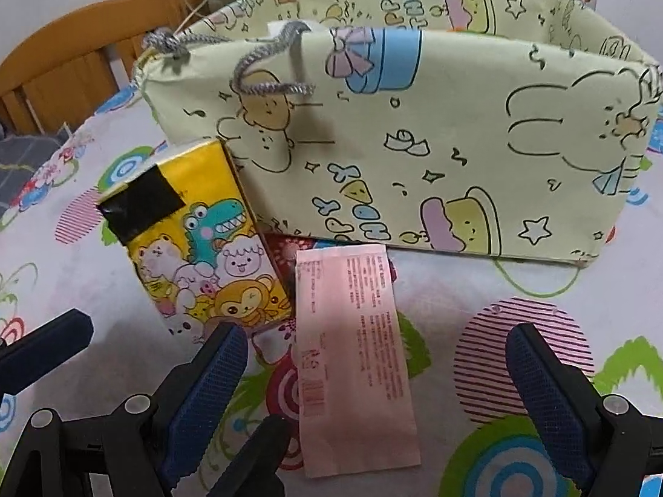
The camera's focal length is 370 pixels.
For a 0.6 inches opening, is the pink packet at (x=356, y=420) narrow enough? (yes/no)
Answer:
No.
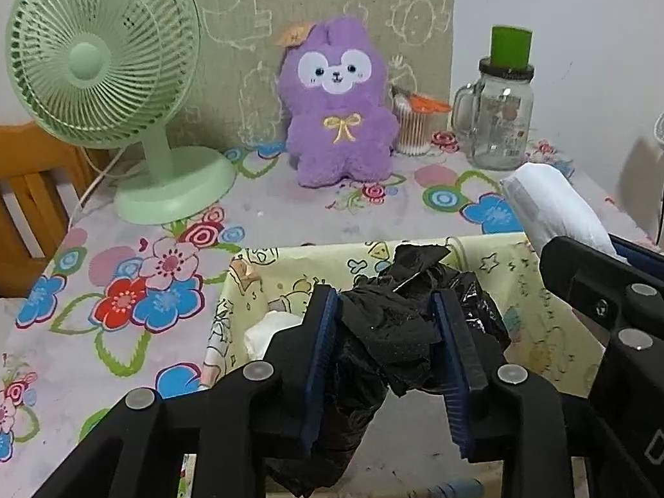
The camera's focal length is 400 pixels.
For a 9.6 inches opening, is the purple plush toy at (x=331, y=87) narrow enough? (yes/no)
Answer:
Yes.
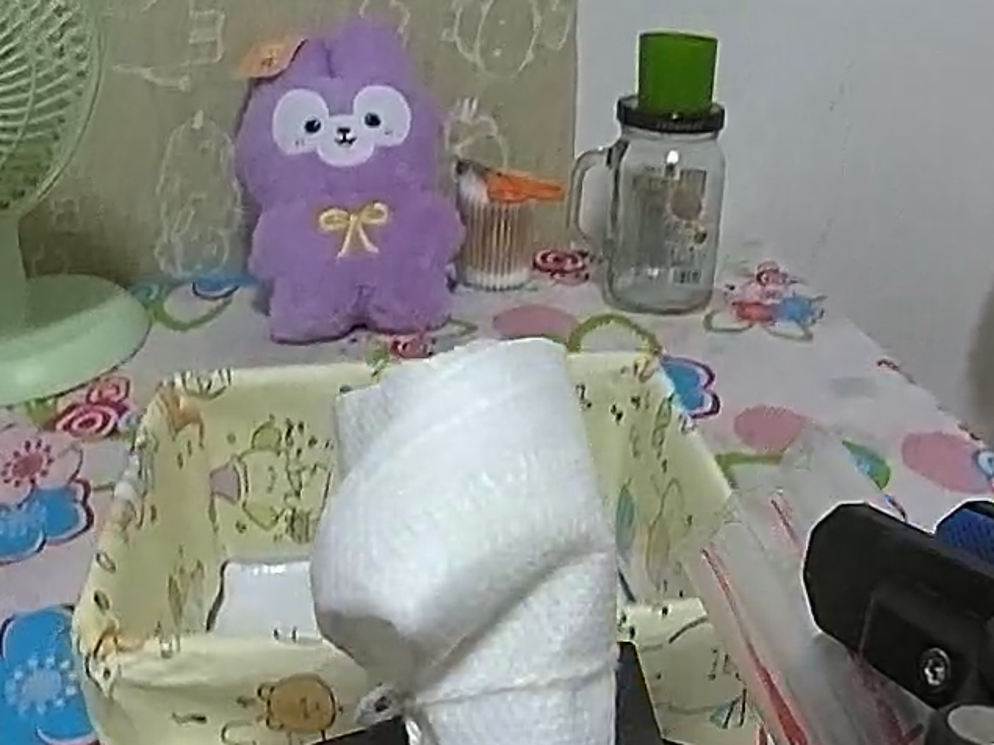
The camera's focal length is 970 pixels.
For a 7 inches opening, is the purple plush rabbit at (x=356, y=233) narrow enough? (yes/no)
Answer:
Yes.
